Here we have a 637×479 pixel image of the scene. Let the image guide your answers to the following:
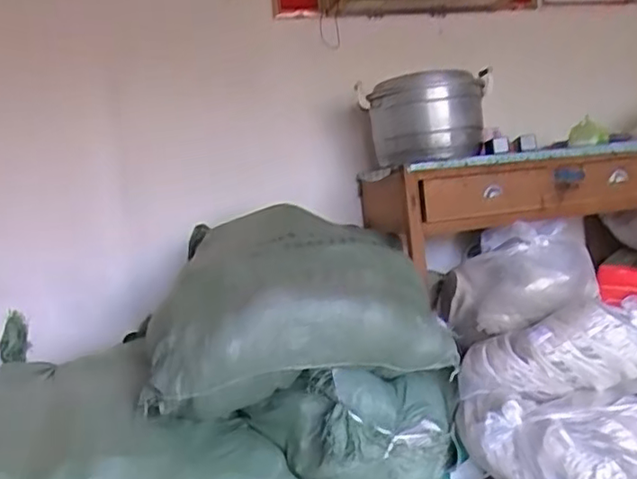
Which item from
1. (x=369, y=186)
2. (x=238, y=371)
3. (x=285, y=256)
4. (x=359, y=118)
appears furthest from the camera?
(x=359, y=118)

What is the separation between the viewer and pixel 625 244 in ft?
7.683

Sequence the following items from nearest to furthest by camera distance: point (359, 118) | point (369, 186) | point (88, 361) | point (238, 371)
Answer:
point (238, 371), point (88, 361), point (369, 186), point (359, 118)

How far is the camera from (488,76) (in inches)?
79.61

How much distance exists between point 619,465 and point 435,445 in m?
0.396

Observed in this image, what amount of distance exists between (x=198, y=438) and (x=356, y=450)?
38.7cm

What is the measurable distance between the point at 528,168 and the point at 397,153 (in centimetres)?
41.0

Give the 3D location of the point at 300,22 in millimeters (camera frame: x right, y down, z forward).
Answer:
(-57, -707, 1990)

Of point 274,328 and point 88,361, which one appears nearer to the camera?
point 274,328

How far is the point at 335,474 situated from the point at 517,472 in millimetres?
411

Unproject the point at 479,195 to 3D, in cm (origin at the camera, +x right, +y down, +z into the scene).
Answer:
(49.3, -13.3, 187.0)

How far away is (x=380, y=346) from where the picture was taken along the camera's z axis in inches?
60.02

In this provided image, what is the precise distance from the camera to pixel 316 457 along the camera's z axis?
143.6cm

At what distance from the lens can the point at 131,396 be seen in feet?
5.312

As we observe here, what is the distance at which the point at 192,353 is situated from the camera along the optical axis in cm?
142.8

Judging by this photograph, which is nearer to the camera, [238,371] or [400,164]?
[238,371]

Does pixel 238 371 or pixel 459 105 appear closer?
pixel 238 371

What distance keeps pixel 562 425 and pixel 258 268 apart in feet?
2.554

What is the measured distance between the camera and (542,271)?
162.0 cm

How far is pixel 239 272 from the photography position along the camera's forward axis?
1495 mm

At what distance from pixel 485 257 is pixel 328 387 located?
1.950 ft

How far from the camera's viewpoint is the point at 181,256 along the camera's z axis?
230.3 centimetres

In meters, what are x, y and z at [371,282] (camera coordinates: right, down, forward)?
(0.133, 0.108, 1.546)
